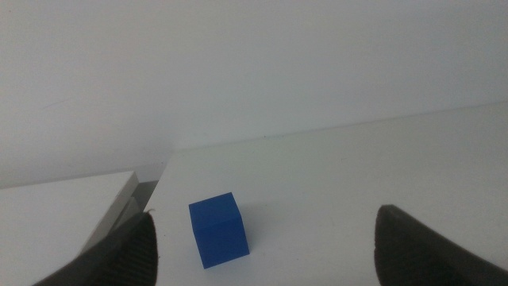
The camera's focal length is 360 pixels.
Input: please estimate depth for the blue cube
[1] 36.7 centimetres
[2] 24.4 centimetres
Output: [1] 36.7 centimetres
Input: What gripper opening do I need for the blue cube?
[1] 4.9 centimetres
[2] 2.4 centimetres
Output: [1] 4.9 centimetres
